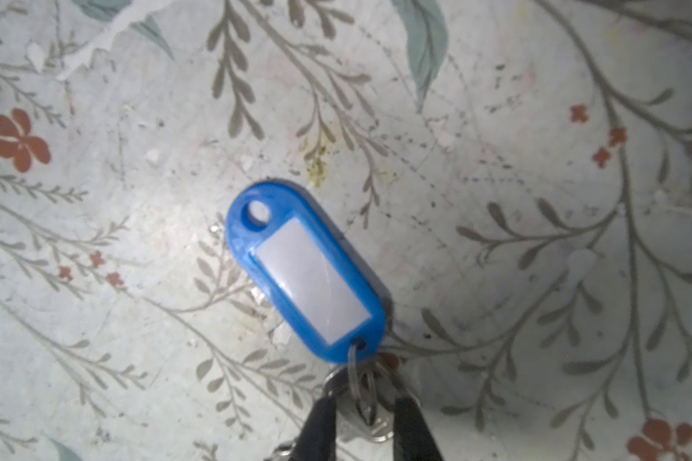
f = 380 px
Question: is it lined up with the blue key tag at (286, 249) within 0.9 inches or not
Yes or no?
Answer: No.

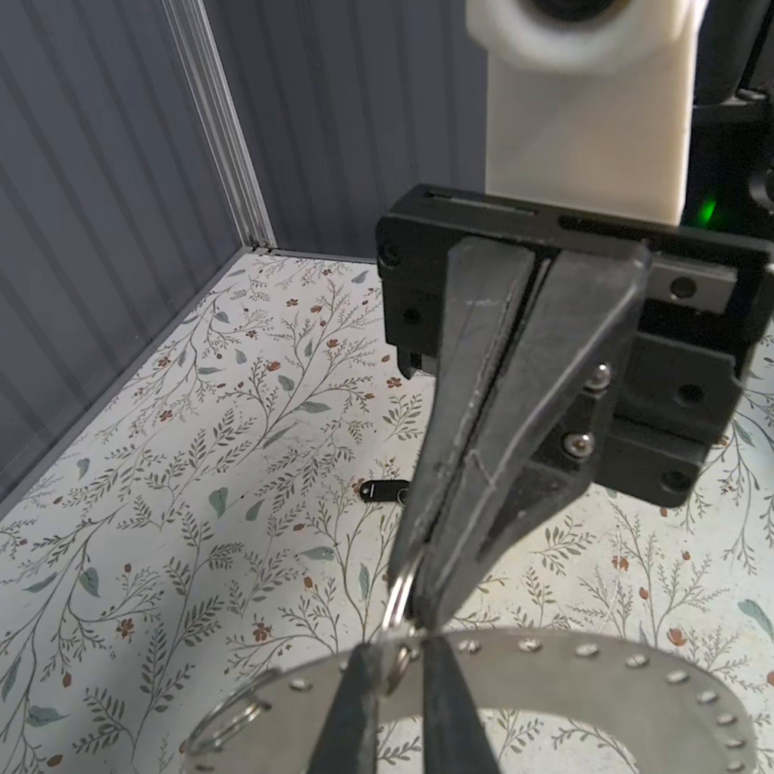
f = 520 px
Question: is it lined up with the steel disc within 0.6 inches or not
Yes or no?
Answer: No.

